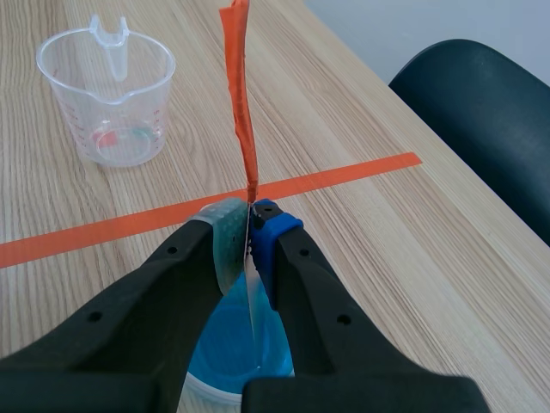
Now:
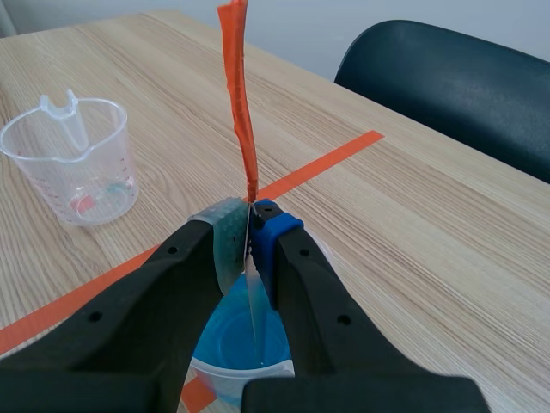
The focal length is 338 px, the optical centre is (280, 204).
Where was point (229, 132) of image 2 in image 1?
[269, 108]
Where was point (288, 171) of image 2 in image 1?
[316, 169]
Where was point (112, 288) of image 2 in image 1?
on the gripper
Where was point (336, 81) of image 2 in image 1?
[391, 85]
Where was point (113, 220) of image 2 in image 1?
[131, 166]
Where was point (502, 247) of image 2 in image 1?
[501, 316]
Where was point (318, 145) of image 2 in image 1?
[354, 151]
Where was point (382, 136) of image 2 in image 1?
[421, 162]
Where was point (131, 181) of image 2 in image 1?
[159, 133]
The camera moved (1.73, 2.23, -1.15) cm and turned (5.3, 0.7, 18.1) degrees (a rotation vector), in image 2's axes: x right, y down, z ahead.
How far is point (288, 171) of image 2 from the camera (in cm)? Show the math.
In image 1: (316, 169)
Lens distortion: small
Corrected for the turn = (316, 169) rotated by (-5.3, -0.7, -18.1) degrees = (304, 191)
Parallax in y = 191 - 171 = 20 px
Pixels from centre = 191 - 204 = -13 px
Depth = (focal length × move down - pixels from centre × move ahead) / parallax = (338 × 2.23 - (-13) × (-1.15)) / 20 = (753.74 - 14.95) / 20 = 738.79 / 20 = 36.9 cm
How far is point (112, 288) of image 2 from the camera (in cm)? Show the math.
In image 1: it moves with the camera, so can't triangulate
Estimated depth ≈ 7.2 cm
